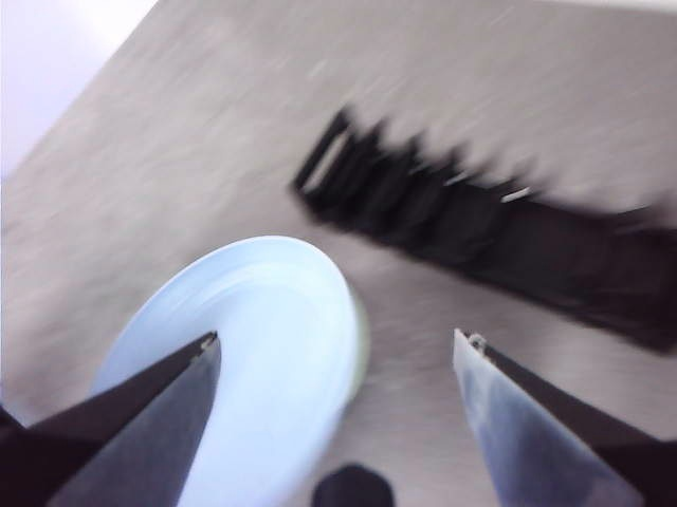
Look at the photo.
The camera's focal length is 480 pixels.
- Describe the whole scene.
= The view is slightly blurry and looks down on a dull grey-brown surface. A pale bluish-white dish sits at the lower left, partly behind one of two gripper fingers, and a black rack with a row of upright teeth stretches to the right edge. The top left corner is bright and whitish.
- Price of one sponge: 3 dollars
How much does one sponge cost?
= One sponge costs 3 dollars.
- Which object has the greater depth, point (162, 68) or the plate rack at pixel (477, 233)?
= point (162, 68)
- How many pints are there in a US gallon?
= Eight pints
- i need the depth for point (520, 156)
Give it in m.
= 0.542
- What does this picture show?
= A gripper is reaching over a pale, round plate, with a black slotted rack lying nearby on a greyish surface.
- Let me know the depth of point (410, 51). Give it in m.
= 0.656
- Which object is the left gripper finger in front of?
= The pale plate
- If I'm looking through this camera, how far away is point (536, 466) (m)?
= 0.093
